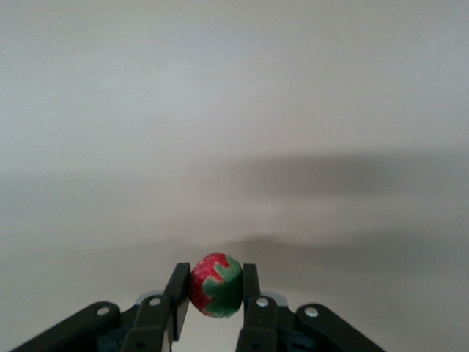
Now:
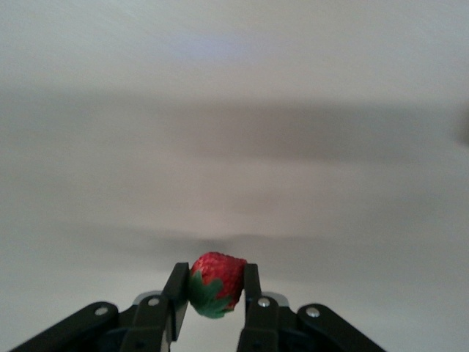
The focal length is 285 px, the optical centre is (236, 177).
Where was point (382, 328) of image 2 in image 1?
out of view
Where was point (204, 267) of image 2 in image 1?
moved
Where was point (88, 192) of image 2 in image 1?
[437, 303]
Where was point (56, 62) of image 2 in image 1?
[433, 203]
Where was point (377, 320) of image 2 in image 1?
out of view
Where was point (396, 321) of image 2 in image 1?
out of view
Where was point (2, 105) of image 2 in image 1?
[379, 239]
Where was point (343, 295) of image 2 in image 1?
out of view
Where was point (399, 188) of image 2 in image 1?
out of view
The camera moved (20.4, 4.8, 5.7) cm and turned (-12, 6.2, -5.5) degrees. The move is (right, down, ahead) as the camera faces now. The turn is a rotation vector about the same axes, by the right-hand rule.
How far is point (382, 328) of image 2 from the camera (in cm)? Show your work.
Match in image 1: out of view, so can't triangulate
Depth by eye ~ 20.9 cm
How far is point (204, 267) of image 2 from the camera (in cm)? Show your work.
Match in image 1: it moved, so can't triangulate
Depth by eye ~ 14.2 cm
